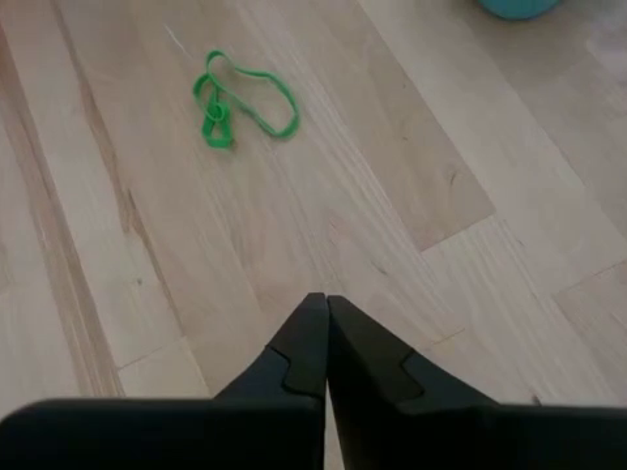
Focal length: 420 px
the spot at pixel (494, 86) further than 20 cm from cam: Yes
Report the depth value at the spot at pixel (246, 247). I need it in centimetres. 24.8 cm
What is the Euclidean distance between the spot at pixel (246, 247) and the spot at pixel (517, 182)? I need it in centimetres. 15.7 cm
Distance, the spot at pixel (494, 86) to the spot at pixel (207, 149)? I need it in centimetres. 17.7 cm
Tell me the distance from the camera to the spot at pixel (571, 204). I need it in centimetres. 23.4 cm
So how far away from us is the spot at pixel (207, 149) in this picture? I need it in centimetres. 26.5 cm
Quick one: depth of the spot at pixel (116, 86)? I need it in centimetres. 28.4 cm
